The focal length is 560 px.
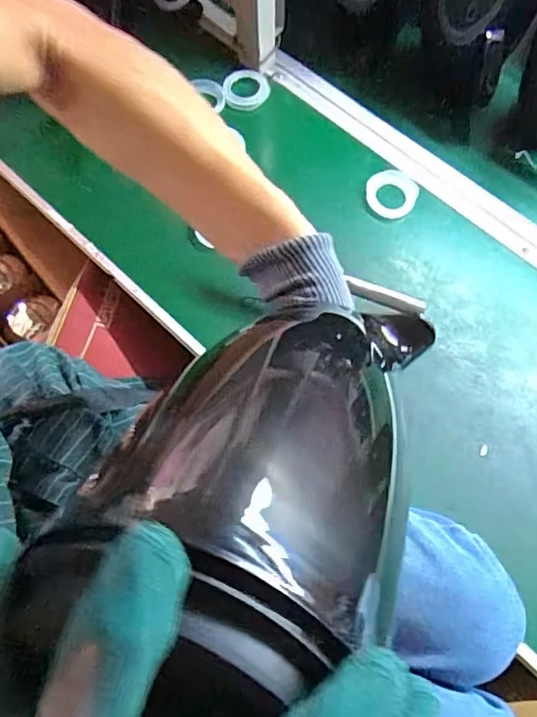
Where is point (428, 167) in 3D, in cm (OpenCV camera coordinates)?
(19.3, -22.9, 67.2)

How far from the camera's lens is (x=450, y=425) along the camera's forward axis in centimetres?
56.5

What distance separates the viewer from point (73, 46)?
31.7 centimetres

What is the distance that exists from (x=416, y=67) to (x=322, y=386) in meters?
0.64

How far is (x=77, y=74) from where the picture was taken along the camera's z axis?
1.041 ft

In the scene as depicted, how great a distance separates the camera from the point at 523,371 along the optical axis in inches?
22.81

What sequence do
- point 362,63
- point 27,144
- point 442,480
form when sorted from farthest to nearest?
point 362,63, point 27,144, point 442,480

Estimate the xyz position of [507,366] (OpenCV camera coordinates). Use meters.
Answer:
(0.248, 0.008, 0.581)

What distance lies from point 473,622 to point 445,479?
18.3 centimetres

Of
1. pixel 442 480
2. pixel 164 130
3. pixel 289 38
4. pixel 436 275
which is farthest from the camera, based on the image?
pixel 289 38

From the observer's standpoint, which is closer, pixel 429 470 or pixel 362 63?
pixel 429 470

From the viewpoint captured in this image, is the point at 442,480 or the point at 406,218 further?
the point at 406,218

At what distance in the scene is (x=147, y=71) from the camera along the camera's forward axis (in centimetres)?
32.9

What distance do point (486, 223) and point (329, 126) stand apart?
8.81 inches

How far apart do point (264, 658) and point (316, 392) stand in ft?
0.66

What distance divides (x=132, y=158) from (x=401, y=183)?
1.330 feet

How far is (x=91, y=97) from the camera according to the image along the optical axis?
328 mm

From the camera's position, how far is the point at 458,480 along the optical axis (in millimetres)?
543

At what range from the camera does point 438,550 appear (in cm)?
40.4

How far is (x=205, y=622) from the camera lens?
0.14 metres

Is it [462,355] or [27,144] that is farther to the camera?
[27,144]

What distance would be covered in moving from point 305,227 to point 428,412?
31.4 centimetres

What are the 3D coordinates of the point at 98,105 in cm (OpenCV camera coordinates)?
(-10.0, -14.9, 32.9)
